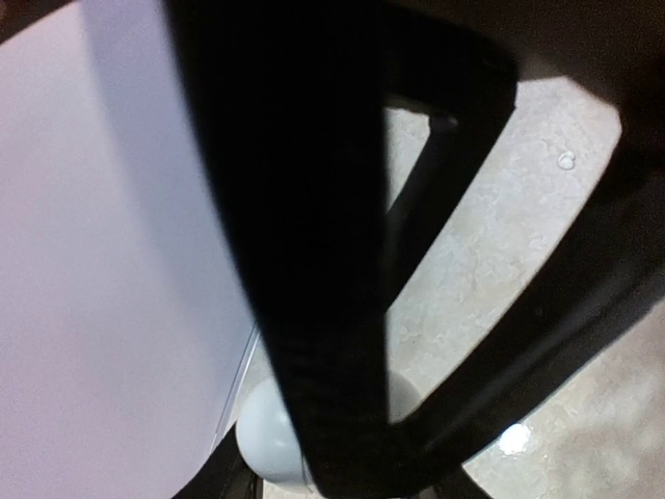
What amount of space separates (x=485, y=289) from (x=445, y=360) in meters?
0.095

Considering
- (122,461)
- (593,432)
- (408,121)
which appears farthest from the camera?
(408,121)

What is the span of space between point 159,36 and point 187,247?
38.5 cm

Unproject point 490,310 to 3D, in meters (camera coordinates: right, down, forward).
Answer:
(0.183, 0.074, 0.370)

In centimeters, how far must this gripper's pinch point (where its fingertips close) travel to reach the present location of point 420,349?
33.8

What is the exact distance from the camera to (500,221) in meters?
0.415

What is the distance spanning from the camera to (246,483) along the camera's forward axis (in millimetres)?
69

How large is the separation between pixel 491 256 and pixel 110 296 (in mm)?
535

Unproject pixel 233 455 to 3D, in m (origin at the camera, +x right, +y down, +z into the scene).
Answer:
(-0.022, 0.048, 0.068)

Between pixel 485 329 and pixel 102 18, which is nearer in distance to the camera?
pixel 485 329

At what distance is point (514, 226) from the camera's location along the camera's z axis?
398 millimetres

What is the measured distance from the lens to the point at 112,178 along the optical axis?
1.517 ft

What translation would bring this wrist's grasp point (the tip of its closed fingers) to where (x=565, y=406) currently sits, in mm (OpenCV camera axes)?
(228, 104, 173)

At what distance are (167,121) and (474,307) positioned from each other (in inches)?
21.38

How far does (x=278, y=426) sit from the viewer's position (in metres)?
0.062

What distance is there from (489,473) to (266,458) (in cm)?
33.4

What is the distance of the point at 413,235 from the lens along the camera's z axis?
79mm

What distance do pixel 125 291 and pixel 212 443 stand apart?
0.324 m

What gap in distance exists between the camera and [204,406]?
0.560 meters

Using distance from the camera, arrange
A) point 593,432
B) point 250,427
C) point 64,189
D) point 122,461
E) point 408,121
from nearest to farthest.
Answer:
point 250,427 → point 593,432 → point 64,189 → point 122,461 → point 408,121

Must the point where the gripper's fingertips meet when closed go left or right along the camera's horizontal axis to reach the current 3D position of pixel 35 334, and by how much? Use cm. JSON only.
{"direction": "left", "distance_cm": 41.6}

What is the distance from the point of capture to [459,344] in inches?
14.78

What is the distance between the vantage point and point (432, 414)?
0.040m

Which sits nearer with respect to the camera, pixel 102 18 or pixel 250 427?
pixel 250 427

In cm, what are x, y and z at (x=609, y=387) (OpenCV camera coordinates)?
(26.6, 13.6, 24.5)

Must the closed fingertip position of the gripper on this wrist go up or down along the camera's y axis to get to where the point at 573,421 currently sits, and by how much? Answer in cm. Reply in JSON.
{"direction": "down", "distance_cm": 11.6}

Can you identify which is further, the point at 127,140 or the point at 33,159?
the point at 127,140
